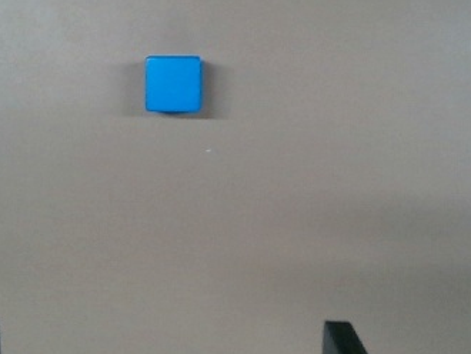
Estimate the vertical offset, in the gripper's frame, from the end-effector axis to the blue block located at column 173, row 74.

up: 0.073 m

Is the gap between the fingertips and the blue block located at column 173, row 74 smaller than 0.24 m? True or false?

false

